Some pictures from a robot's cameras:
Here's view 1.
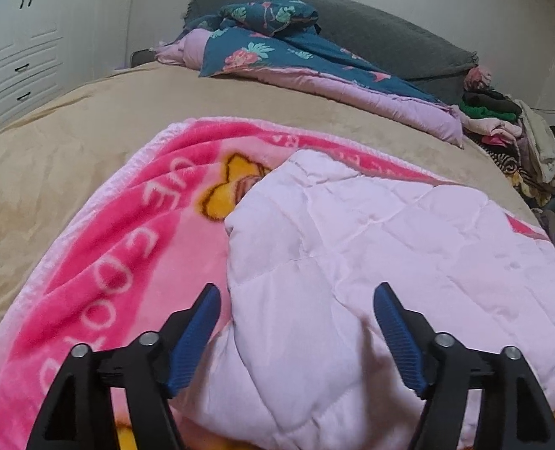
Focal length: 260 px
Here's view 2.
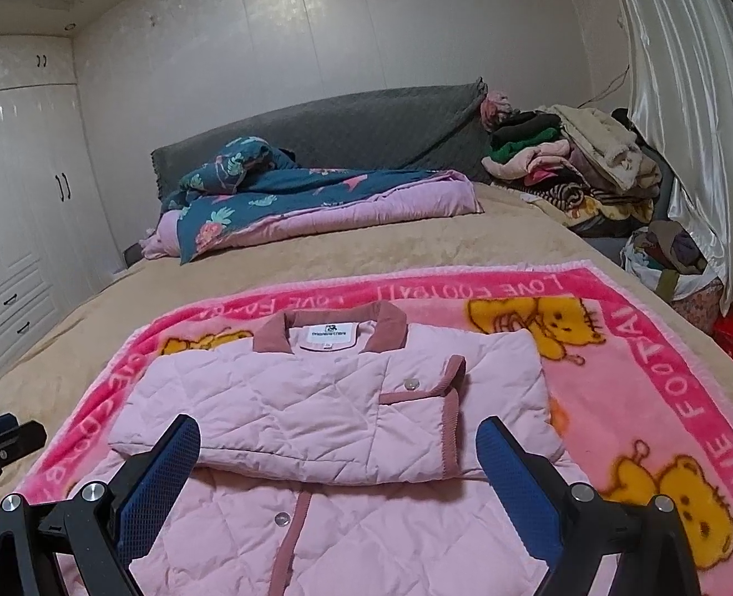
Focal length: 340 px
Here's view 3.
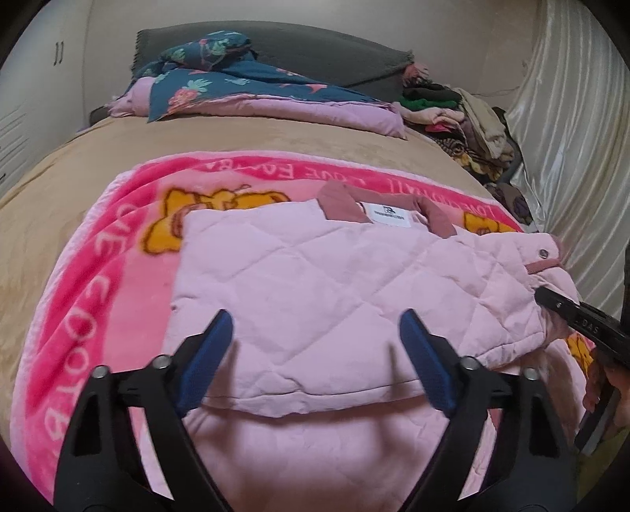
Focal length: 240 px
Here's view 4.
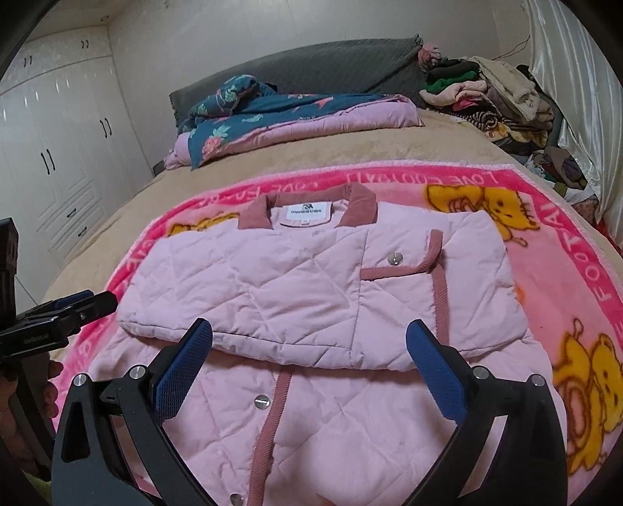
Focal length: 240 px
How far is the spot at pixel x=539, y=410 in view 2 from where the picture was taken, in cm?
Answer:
29.6
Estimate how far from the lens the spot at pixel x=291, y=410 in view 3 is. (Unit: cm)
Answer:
12.1
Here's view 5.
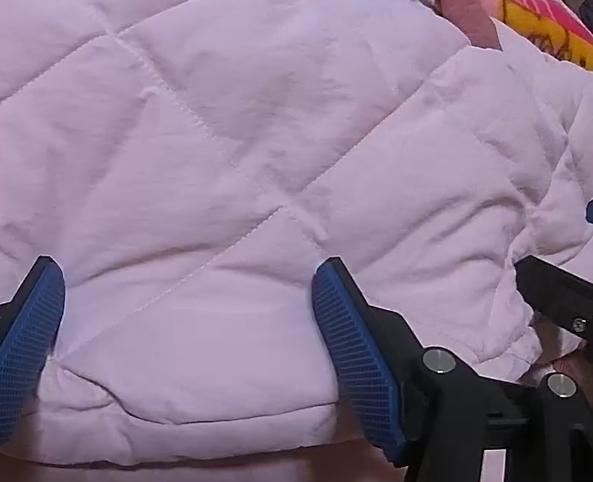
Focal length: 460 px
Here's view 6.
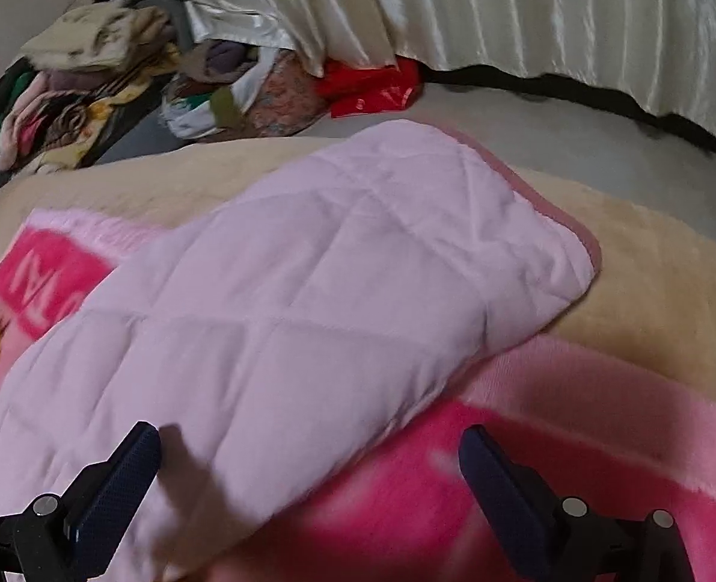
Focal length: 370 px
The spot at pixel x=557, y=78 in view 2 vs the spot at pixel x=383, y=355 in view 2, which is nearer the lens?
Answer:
spot at pixel x=383, y=355 in view 2
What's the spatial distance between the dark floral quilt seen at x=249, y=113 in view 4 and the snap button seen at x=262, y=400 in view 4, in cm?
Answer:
139.3
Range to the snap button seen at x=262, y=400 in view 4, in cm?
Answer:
17.5
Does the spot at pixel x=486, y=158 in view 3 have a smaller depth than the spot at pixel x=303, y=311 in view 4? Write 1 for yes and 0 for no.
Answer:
0
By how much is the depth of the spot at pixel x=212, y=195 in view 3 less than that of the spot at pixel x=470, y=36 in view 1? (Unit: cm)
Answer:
80.2
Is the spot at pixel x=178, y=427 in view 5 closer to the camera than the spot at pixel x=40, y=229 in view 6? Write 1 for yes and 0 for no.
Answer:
1
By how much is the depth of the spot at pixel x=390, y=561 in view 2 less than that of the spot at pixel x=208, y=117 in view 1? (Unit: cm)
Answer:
32.2
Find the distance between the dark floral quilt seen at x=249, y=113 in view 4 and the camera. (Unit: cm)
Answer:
115.9
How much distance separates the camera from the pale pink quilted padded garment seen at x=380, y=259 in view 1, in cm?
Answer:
16.2
